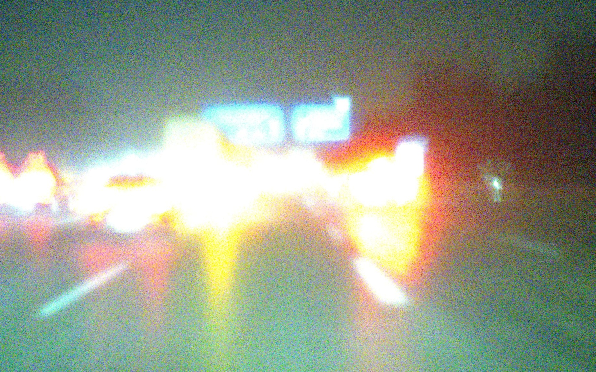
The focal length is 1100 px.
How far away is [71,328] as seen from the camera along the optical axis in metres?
10.4

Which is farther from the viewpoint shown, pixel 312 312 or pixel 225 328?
pixel 312 312

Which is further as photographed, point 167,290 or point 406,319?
point 167,290

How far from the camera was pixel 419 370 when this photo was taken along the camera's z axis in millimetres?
8396

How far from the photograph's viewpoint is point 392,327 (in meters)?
10.6

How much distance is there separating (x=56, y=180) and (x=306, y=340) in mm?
24158

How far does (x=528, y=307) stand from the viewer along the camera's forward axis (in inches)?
489

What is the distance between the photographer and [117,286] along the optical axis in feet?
45.2

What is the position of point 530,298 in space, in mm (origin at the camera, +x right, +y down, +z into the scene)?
(2736, 1313, 12956)

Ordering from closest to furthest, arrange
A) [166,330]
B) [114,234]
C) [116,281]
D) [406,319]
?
1. [166,330]
2. [406,319]
3. [116,281]
4. [114,234]

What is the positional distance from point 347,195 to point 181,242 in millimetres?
49067

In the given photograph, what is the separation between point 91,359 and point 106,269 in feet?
25.7

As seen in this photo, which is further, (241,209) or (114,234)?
(241,209)

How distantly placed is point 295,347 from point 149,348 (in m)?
1.27

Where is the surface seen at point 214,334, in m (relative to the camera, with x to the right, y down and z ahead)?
(-0.77, 1.36, 10.16)

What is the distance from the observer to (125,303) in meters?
12.0

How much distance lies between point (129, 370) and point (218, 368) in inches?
26.3

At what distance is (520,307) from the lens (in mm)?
12611

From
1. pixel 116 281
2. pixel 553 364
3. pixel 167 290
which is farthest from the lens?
pixel 116 281

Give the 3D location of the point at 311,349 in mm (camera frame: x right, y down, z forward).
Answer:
(116, 1395, 9502)

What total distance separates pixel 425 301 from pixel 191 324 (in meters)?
3.07

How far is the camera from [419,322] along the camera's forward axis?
1112cm

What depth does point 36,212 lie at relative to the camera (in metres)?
32.7
